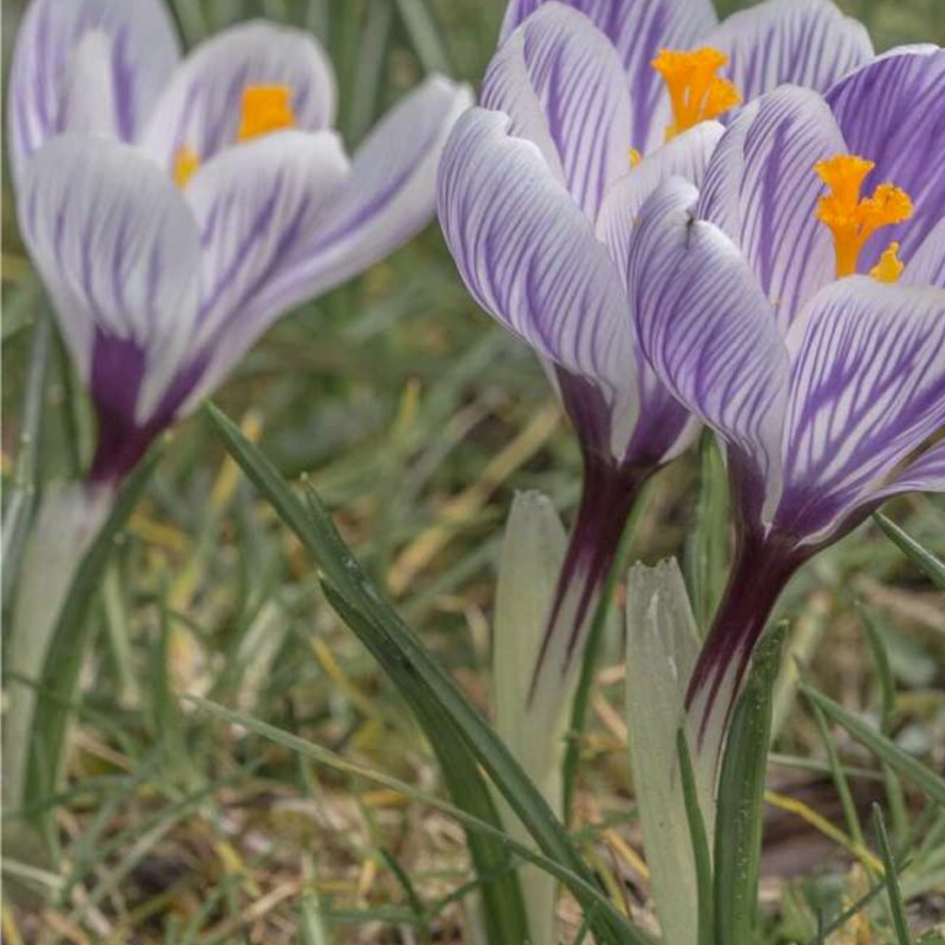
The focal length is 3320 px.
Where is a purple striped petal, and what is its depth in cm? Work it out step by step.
Pixel: (539, 270)
Opposite edges: (460, 118), (627, 442)
Apparent span = sqrt((627 - 460)^2 + (442 - 118)^2) = 365 px
True span: about 3.7 cm
Distance from the camera = focal length * true span / apparent span = 3320 * 3.7 / 365 = 33.7 cm
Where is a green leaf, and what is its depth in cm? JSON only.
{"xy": [447, 707], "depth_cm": 36.2}
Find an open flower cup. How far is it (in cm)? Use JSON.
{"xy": [587, 180], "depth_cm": 36.3}
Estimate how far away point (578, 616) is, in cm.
37.6
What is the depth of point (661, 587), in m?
0.351
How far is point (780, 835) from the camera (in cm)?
45.6
